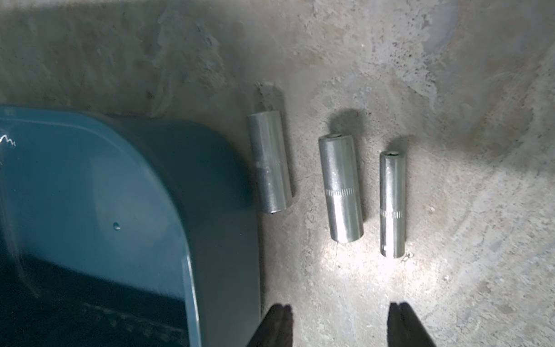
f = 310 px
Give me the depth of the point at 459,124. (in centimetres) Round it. It's roughly 12cm from the lens.
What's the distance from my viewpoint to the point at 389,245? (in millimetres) 138mm or so.
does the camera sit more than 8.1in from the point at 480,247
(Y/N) N
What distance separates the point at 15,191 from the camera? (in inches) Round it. Approximately 10in.
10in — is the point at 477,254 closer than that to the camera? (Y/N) Y
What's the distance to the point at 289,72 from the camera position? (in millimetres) 148mm from the camera.
